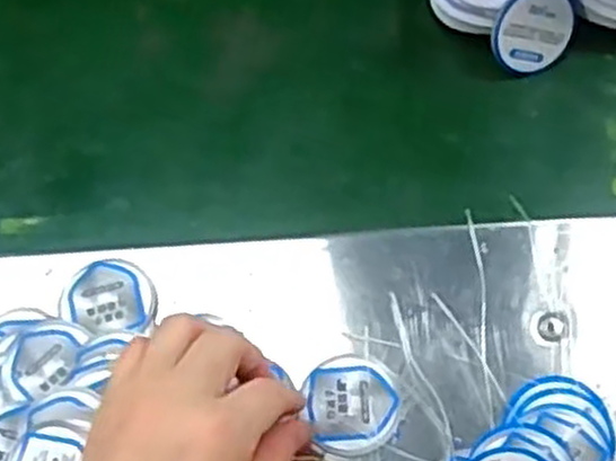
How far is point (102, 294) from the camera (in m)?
0.431
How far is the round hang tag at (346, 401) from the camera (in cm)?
41.5
